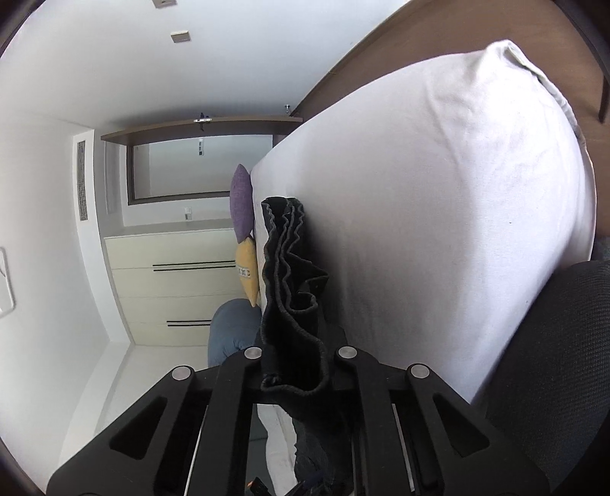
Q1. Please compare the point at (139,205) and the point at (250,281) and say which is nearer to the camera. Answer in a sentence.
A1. Between the point at (250,281) and the point at (139,205), the nearer to the camera turns out to be the point at (250,281).

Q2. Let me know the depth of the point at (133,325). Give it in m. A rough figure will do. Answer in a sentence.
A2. Along the camera's viewing axis, the point at (133,325) is 2.4 m out.

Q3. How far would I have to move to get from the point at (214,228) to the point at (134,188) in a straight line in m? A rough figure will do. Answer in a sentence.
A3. A straight line from the point at (214,228) to the point at (134,188) would be 1.5 m long.

